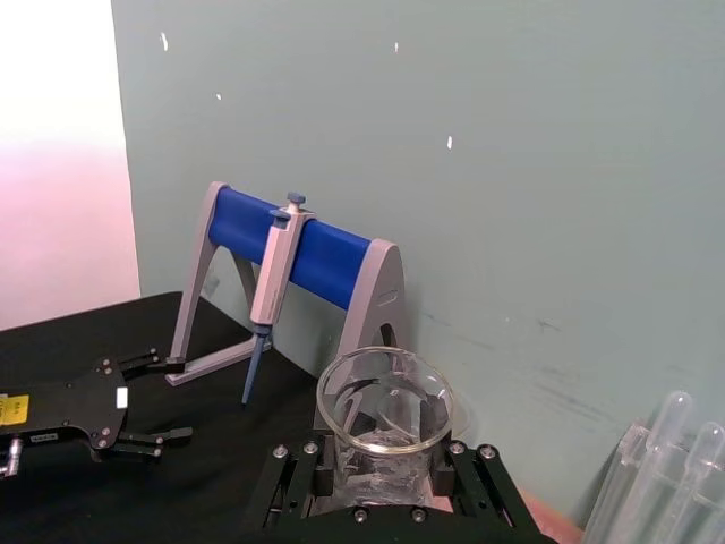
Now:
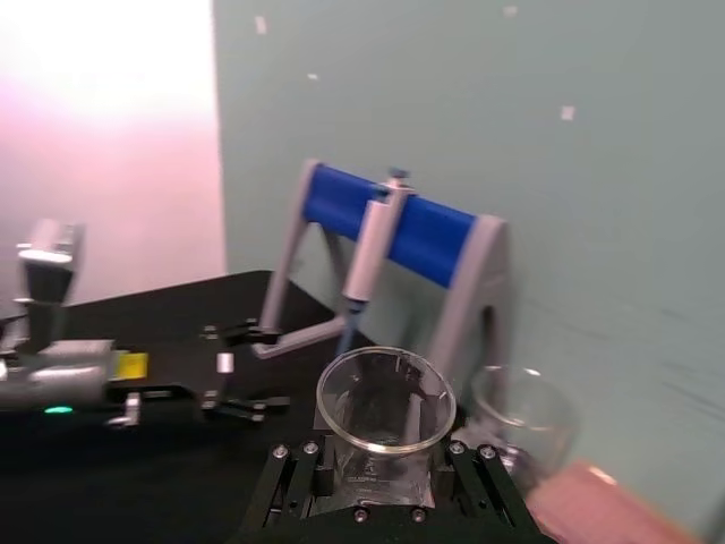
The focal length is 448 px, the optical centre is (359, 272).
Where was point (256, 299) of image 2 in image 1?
[166, 325]
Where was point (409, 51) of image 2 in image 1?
[309, 77]
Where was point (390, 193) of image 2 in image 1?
[288, 218]
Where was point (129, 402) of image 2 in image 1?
[11, 450]
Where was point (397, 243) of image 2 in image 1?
[297, 266]
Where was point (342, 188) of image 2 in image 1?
[246, 212]
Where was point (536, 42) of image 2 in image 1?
[421, 75]
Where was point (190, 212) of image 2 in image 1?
[96, 233]
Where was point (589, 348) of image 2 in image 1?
[482, 358]
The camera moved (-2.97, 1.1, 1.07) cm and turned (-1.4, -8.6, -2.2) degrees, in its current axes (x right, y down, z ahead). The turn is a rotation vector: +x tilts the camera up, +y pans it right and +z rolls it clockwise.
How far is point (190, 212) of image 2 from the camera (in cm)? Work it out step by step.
In image 1: (96, 233)
Lens distortion: small
Corrected for the turn = (96, 233) rotated by (1.4, 8.6, 2.2) degrees = (181, 217)
Disparity in x = 181 - 190 = -9 px, too small to triangulate
Depth by eye ≈ 107.1 cm
